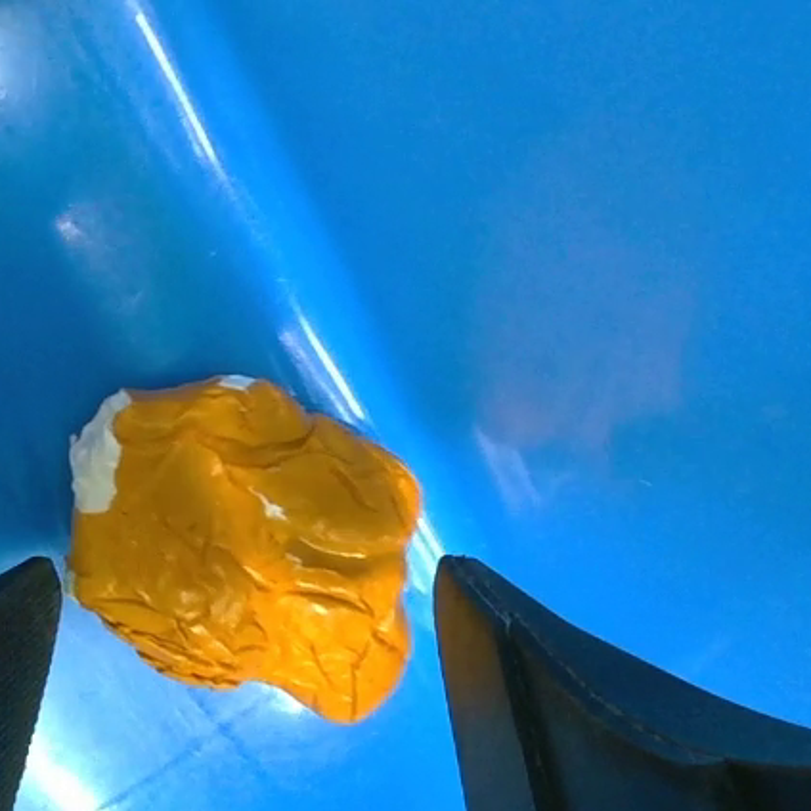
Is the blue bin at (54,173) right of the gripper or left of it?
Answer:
Left.
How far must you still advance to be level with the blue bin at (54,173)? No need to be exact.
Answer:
0.04 meters.
